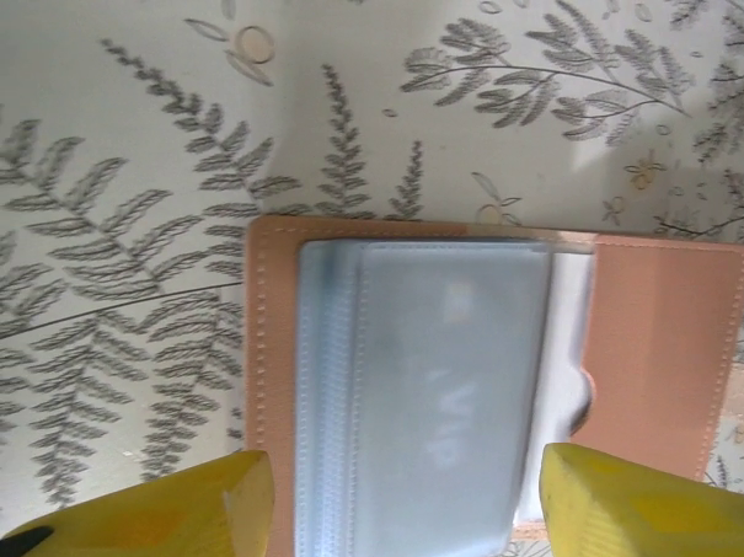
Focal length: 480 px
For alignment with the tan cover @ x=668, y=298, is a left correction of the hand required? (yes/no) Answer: No
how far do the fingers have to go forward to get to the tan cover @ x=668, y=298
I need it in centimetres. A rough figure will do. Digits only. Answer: 8
